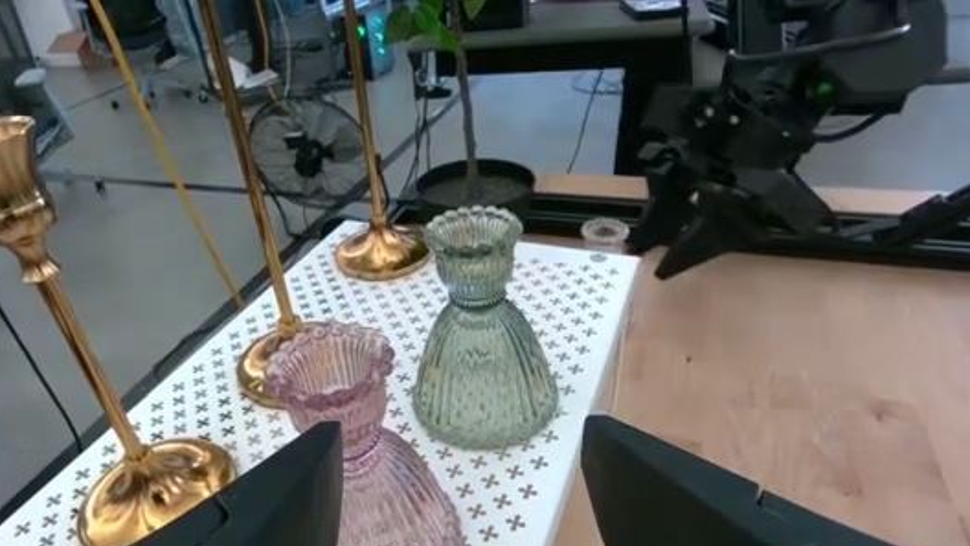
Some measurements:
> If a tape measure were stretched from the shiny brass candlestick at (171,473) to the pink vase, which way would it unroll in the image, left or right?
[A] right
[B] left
[A]
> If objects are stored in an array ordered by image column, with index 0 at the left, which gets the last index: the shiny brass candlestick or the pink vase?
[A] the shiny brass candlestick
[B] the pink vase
[B]
